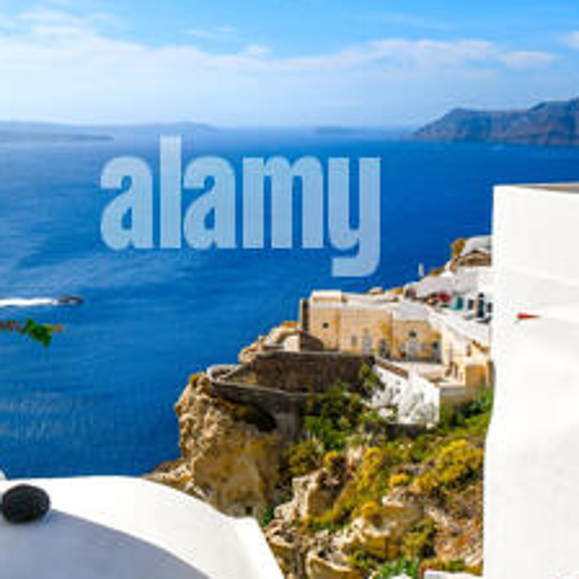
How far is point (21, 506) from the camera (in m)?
5.87
